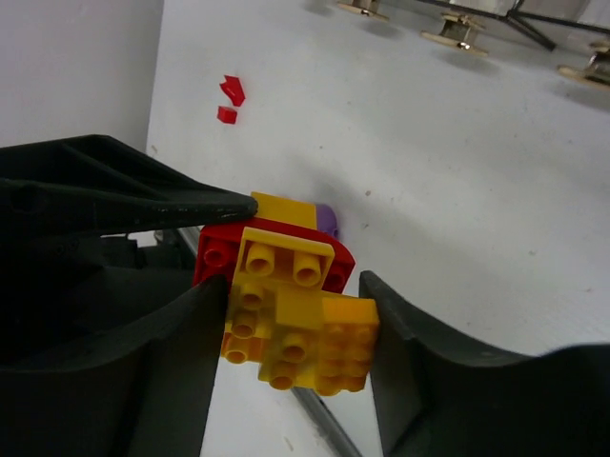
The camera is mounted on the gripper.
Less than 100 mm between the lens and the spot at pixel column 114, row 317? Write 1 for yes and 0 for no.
0
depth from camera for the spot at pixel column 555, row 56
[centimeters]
About 20 cm
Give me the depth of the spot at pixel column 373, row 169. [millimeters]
About 302 mm
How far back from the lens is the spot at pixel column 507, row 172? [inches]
About 9 in
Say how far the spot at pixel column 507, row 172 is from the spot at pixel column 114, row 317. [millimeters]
About 221 mm
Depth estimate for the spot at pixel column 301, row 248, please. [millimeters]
About 125 mm
